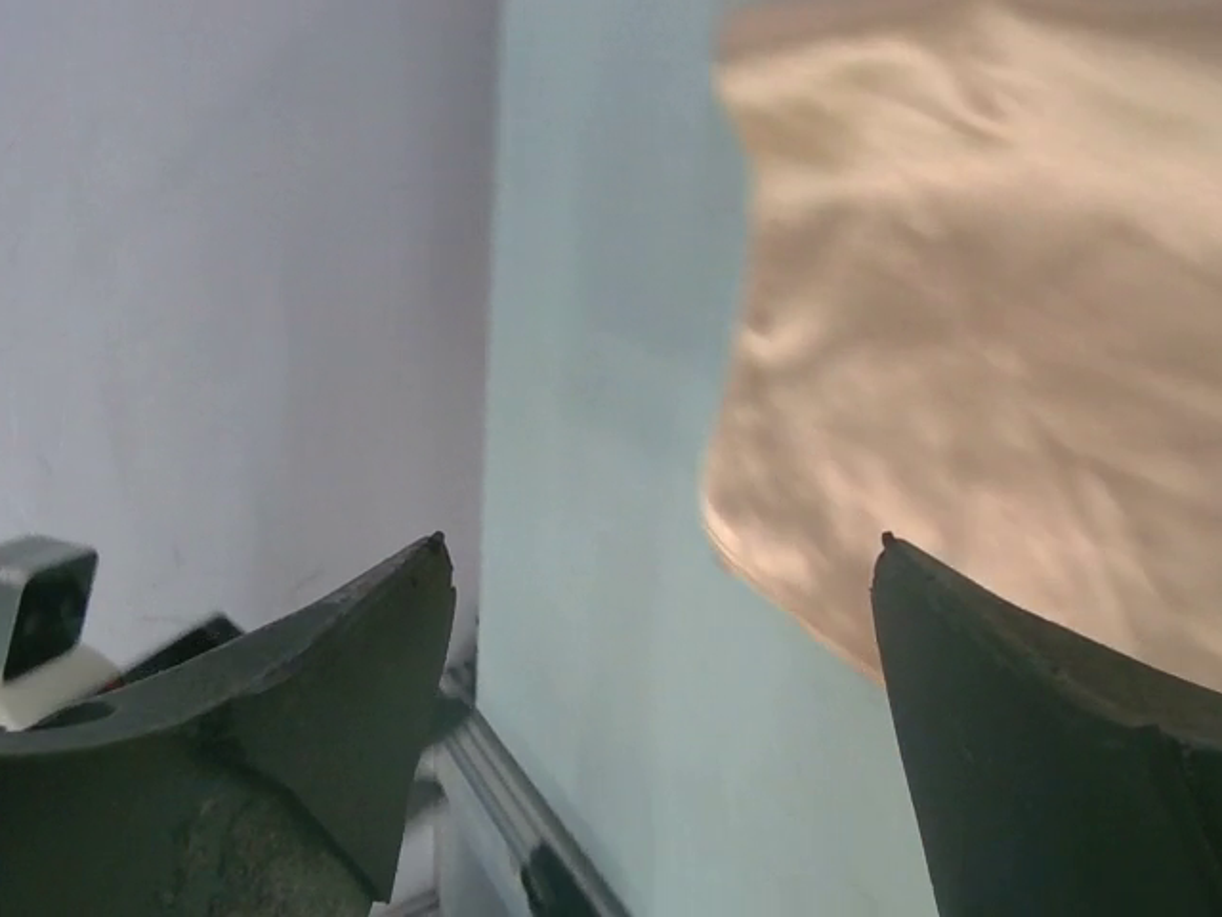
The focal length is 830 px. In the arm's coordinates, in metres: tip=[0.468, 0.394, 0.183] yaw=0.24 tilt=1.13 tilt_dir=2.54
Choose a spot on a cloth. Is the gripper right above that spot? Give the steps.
Cloth: pixel (1104, 367)
Spot straight below the gripper: (1113, 468)
Error right in the picture ≈ -0.005 m
Error up in the picture ≈ 0.030 m
Picture right, in the arm's axes = (cos(yaw), sin(yaw)) = (cos(0.24), sin(0.24)) = (0.971, 0.238)
Picture up, in the arm's axes = (-sin(yaw), cos(yaw)) = (-0.238, 0.971)
Move = error right × picture right + error up × picture up = -0.005 × (0.971, 0.238) + 0.030 × (-0.238, 0.971) = (-0.012, 0.028) m
New position = tip + move = (0.468, 0.394) + (-0.012, 0.028) = (0.456, 0.422) m
Distance to move = √((-0.012)² + 0.028²) = 0.030 m
Lined up (within 0.02 m)? 0.030 ≥ 0.02, so no
